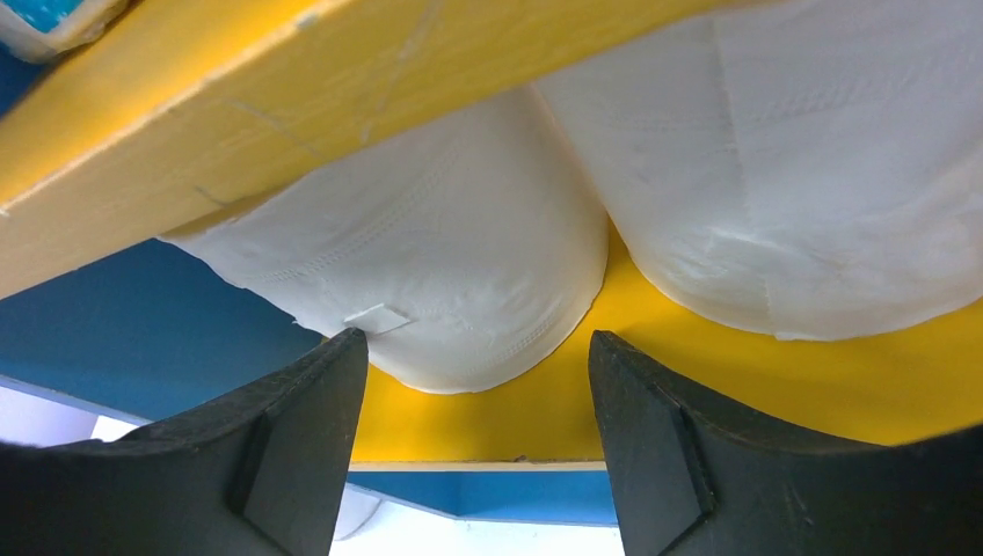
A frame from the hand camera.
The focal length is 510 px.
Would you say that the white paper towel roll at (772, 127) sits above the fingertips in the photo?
Yes.
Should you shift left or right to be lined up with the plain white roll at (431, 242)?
Left.
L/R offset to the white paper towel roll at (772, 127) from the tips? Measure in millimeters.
46 millimeters right, roughly.
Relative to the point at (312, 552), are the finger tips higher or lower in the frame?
In the frame, the finger tips appear higher than the point at (312, 552).
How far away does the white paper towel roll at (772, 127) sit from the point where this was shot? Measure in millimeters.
Roughly 76 millimeters from the viewpoint.
